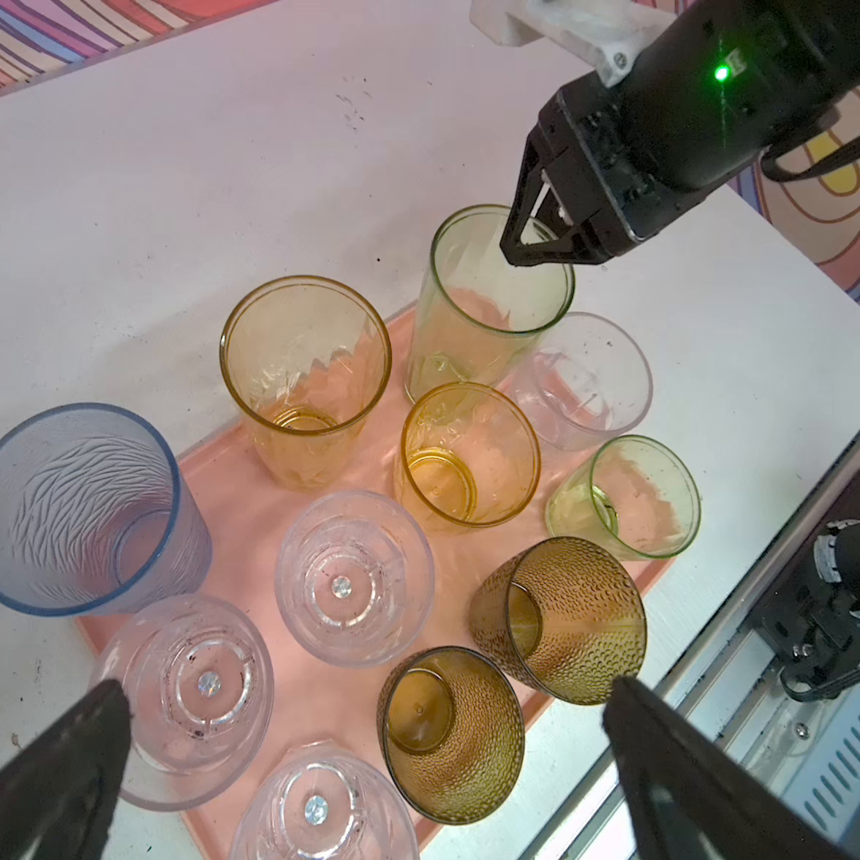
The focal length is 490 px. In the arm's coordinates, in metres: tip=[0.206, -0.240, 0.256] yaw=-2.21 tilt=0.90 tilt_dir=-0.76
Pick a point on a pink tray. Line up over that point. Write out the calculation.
Pink tray: pixel (316, 708)
Going straight down, the gripper lands at: (308, 680)
Error right in the picture: about 0.005 m
Error up in the picture: about -0.014 m
Picture right, in the arm's axes = (cos(yaw), sin(yaw)) = (cos(-2.21), sin(-2.21)) = (-0.597, -0.803)
Picture up, in the arm's axes = (-sin(yaw), cos(yaw)) = (0.803, -0.597)
Move = error right * picture right + error up * picture up = 0.005 * (-0.597, -0.803) + (-0.014) * (0.803, -0.597) = (-0.014, 0.004) m
New position = tip + move = (0.206, -0.240) + (-0.014, 0.004) = (0.192, -0.236) m
Distance to move = sqrt((-0.014)^2 + 0.004^2) = 0.015 m
Lined up to begin with (within 0.02 m)? 0.015 < 0.02, so yes
